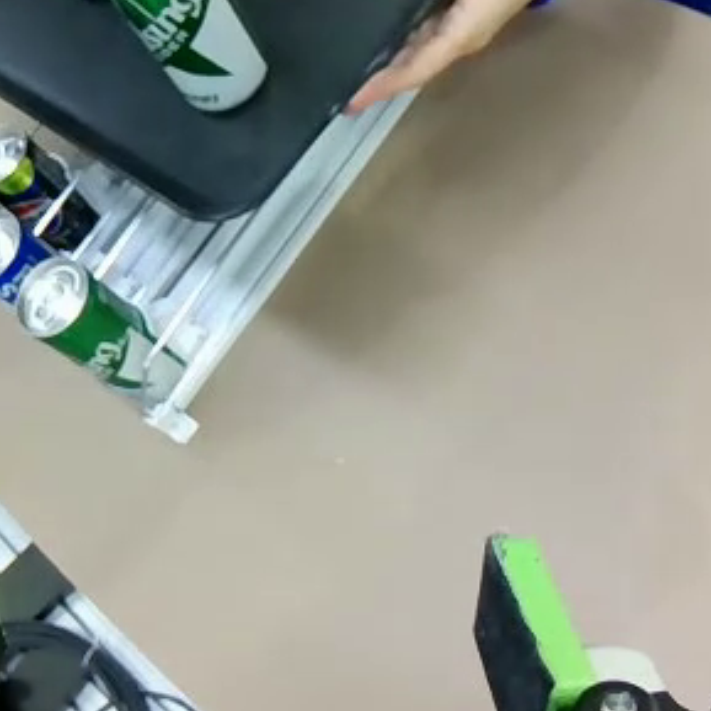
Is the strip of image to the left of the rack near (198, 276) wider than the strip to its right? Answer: no
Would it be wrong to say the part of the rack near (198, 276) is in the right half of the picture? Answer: yes
